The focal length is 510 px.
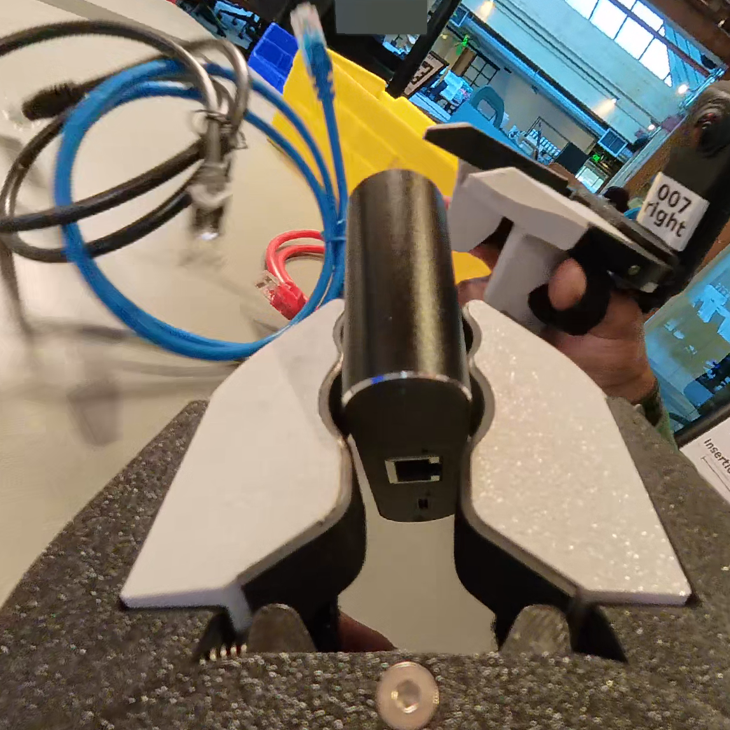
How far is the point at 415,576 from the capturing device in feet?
0.70

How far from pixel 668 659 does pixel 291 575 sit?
4.5 cm

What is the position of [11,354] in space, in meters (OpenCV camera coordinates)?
(-0.118, -0.004, 0.186)

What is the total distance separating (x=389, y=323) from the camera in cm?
8.8

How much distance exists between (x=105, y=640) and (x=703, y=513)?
0.255 ft

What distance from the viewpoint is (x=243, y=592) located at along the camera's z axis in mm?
66

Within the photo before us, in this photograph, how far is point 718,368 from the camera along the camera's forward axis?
4.05 metres

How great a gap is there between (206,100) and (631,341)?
0.767 ft

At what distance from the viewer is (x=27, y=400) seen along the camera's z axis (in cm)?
17.7

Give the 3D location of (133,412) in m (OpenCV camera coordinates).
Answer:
(-0.082, 0.017, 0.196)

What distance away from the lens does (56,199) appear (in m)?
0.19

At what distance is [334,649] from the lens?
16.8cm

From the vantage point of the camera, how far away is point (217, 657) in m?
0.07
